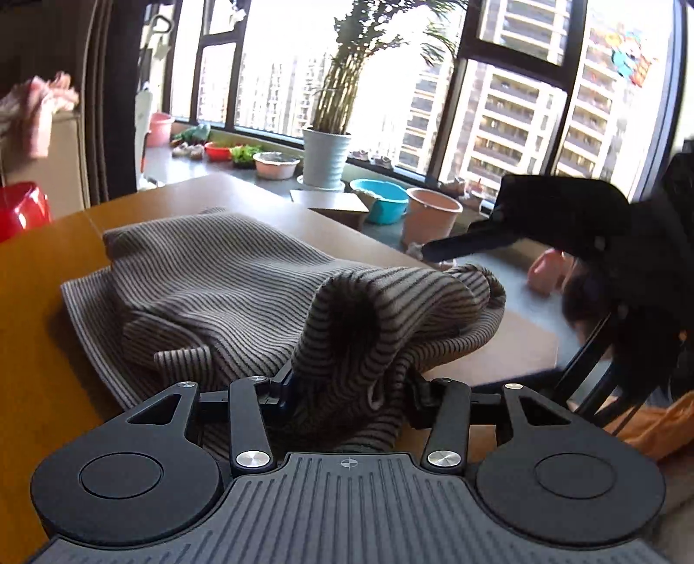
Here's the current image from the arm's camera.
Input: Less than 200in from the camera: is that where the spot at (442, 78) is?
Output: Yep.
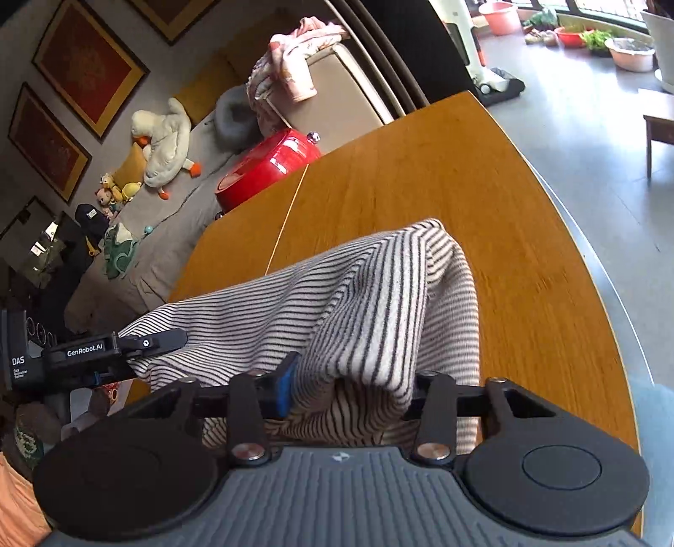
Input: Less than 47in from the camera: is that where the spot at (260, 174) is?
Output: Yep.
